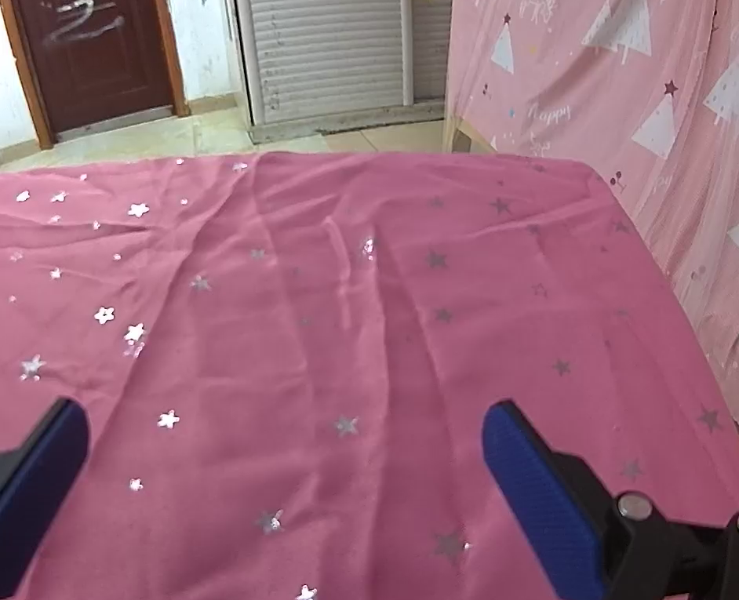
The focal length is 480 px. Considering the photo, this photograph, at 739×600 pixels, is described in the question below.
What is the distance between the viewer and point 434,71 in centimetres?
214.6

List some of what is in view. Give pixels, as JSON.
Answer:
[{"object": "pink tree-print curtain", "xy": [708, 56]}]

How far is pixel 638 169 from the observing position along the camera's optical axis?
982mm

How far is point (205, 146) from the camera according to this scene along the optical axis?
208.3 centimetres

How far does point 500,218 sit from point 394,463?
15.9 centimetres

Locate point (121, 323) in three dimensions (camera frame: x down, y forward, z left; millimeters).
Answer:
(12, 196, 111)

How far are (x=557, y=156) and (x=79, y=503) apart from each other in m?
1.33

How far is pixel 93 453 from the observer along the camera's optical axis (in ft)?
0.48

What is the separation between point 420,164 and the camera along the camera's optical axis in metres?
0.30

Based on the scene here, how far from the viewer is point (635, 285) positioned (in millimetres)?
221

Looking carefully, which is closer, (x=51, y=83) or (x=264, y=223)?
(x=264, y=223)

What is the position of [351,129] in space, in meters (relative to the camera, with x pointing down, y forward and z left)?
(-0.790, 2.156, 0.067)

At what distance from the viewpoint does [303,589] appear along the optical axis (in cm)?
11.9

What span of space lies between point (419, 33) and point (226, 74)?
1086 mm

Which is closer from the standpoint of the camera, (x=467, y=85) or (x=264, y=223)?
(x=264, y=223)

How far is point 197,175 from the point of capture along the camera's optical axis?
29.6cm

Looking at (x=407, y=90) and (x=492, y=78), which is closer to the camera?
(x=492, y=78)

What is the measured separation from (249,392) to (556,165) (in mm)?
256
